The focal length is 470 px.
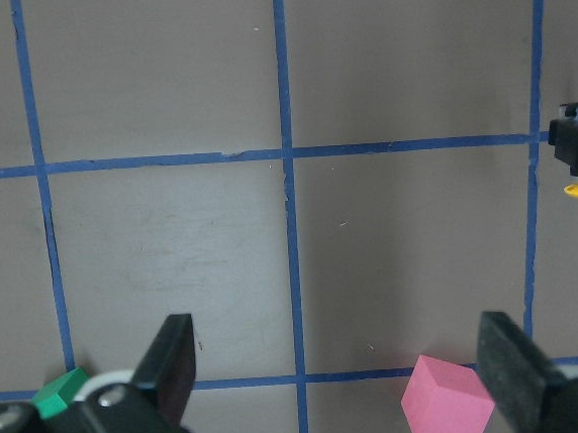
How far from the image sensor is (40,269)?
47.8 cm

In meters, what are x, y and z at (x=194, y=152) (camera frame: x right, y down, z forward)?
(-0.090, -0.061, 0.454)

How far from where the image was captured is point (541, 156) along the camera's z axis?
1.478 feet

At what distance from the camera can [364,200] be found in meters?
0.461

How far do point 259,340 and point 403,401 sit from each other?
16.4cm

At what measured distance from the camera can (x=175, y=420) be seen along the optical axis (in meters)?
0.118

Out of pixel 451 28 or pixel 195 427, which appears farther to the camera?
pixel 195 427

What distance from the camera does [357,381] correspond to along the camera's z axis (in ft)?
1.632

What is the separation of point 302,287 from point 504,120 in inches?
10.01

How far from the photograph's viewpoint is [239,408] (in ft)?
1.656

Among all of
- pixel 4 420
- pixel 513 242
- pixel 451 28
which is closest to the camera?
pixel 4 420

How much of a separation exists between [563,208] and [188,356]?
0.443 meters

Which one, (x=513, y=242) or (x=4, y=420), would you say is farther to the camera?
(x=513, y=242)

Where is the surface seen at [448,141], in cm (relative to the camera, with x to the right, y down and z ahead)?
(15.3, -7.2, 44.8)

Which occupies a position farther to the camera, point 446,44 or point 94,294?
point 94,294

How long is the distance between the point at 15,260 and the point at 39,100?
161 mm

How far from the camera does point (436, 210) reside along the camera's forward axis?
46.2cm

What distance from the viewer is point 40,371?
0.499m

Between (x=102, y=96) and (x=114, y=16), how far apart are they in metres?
0.073

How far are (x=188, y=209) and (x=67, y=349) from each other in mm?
197

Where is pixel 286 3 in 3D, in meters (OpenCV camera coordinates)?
(-0.002, -0.194, 0.426)

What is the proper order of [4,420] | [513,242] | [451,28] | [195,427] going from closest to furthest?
[4,420]
[451,28]
[513,242]
[195,427]

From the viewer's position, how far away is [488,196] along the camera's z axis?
0.458m
